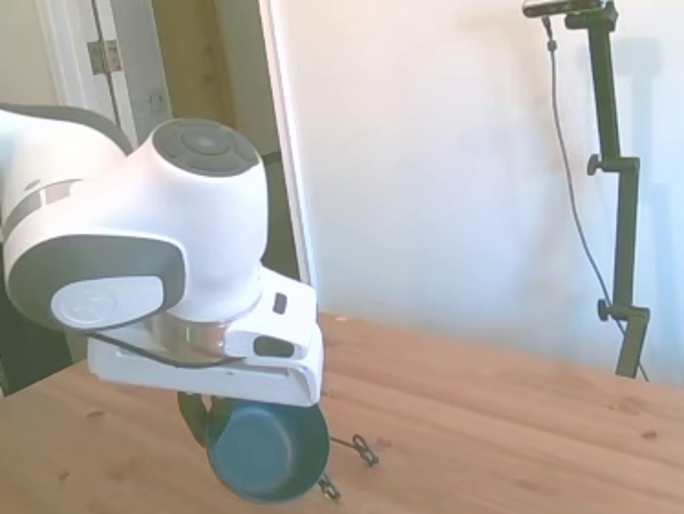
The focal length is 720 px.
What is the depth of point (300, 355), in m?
0.560
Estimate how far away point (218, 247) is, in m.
0.484
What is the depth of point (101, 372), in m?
0.613
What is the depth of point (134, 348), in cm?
59.5
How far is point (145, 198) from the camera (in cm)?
45.5
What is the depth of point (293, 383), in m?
0.603
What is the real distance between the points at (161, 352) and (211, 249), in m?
0.156
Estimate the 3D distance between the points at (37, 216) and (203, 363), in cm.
20.4
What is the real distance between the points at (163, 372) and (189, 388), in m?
0.035
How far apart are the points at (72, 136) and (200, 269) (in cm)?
13.6
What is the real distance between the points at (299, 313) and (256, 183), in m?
0.135
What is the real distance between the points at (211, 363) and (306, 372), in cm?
8.0
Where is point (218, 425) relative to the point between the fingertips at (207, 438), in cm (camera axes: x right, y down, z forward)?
1.6, -2.2, -3.3
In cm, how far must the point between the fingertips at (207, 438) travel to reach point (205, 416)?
4.4
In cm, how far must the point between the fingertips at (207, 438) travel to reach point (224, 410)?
6.6
